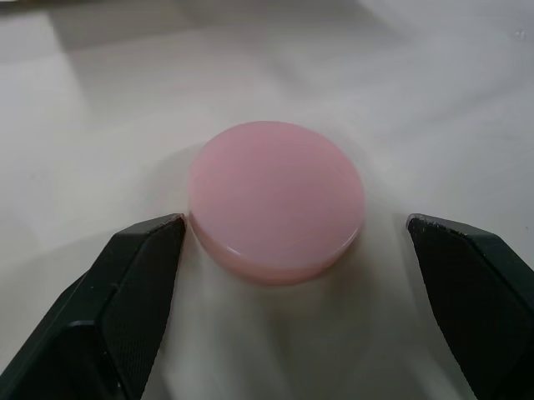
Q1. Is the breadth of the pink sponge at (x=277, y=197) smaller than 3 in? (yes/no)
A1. yes

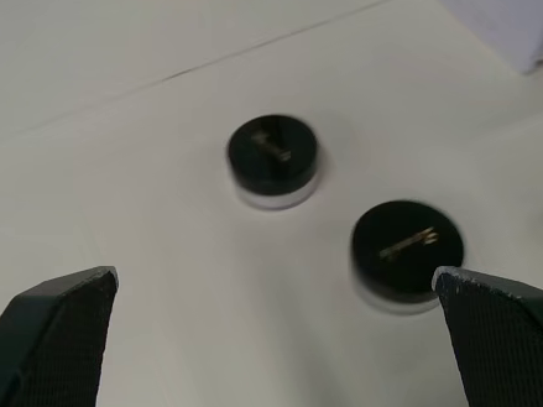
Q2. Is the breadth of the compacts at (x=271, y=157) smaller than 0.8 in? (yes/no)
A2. no

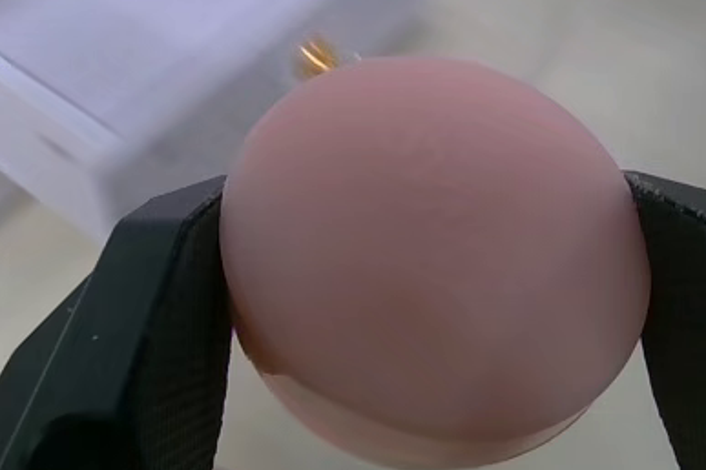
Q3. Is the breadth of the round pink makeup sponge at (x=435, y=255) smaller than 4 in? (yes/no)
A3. yes

